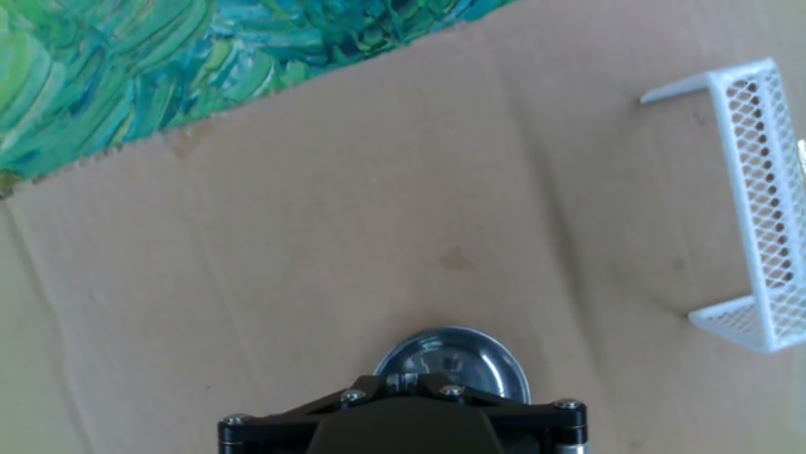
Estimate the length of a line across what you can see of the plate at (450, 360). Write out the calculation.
True size ≈ 6.2 cm
Opposite edges: (397, 346), (523, 370)
Apparent size = √((523 − 397)² + (370 − 346)²) = 128 px
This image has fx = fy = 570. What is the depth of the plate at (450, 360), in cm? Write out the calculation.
Depth = focal length × true size ÷ apparent size = 570 × 6.2 ÷ 128 = 27.6 cm
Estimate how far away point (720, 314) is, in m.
0.282
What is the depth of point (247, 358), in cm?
27.9
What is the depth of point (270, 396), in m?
0.281
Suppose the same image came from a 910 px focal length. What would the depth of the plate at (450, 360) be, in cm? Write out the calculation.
Depth = focal length × true size ÷ apparent size = 910 × 6.2 ÷ 128 = 44.1 cm
